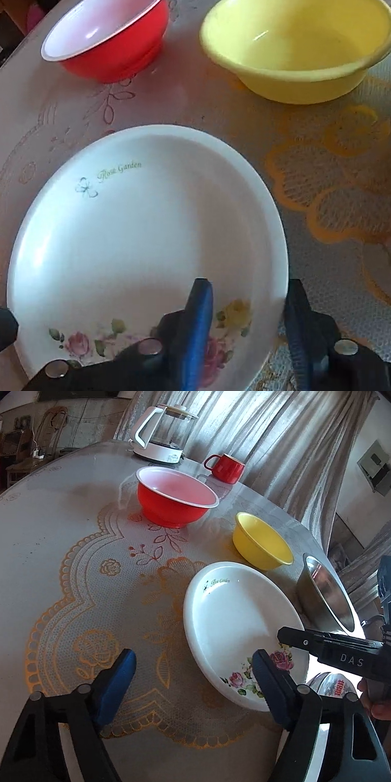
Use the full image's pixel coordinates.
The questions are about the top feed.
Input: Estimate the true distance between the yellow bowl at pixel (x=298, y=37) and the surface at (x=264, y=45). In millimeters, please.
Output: 25
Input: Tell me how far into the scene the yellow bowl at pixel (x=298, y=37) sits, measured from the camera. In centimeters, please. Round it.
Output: 19
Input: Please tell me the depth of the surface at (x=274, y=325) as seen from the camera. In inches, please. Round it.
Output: 4
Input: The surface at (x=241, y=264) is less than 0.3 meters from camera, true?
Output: Yes
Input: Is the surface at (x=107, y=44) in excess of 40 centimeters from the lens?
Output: No
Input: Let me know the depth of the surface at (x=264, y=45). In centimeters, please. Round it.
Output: 20
